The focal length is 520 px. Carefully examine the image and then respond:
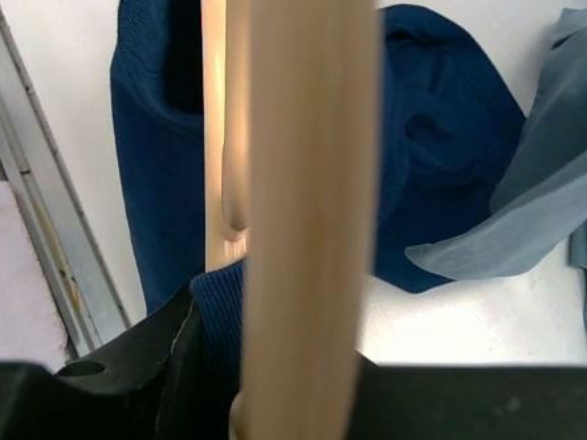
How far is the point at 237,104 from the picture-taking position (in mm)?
104

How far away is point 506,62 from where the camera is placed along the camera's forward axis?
45.5cm

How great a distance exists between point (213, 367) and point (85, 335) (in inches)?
12.07

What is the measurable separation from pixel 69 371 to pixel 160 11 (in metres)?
0.098

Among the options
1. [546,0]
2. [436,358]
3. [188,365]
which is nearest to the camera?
[188,365]

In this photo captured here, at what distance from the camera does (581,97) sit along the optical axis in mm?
295

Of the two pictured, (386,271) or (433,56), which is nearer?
(386,271)

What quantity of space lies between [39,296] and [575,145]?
0.362 m

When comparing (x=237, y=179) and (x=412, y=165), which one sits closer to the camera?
(x=237, y=179)

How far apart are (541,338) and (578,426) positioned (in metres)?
0.395

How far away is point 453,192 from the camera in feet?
1.299

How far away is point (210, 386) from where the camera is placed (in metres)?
0.092

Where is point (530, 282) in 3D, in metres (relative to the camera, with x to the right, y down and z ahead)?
(0.177, 0.047, 0.397)

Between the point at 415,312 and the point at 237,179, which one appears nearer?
the point at 237,179

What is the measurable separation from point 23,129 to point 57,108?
34 mm

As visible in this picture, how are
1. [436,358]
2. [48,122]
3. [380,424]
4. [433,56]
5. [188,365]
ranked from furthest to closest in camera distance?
1. [433,56]
2. [48,122]
3. [436,358]
4. [188,365]
5. [380,424]

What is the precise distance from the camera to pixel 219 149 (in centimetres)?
10.7

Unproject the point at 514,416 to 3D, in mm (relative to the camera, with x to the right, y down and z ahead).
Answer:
(14, 12, 33)

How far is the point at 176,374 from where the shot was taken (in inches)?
2.84

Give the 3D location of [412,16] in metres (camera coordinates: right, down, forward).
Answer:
(0.099, -0.169, 0.434)

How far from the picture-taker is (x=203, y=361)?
9.8cm

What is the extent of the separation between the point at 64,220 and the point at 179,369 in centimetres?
35.3

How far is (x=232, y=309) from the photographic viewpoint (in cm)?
9.7
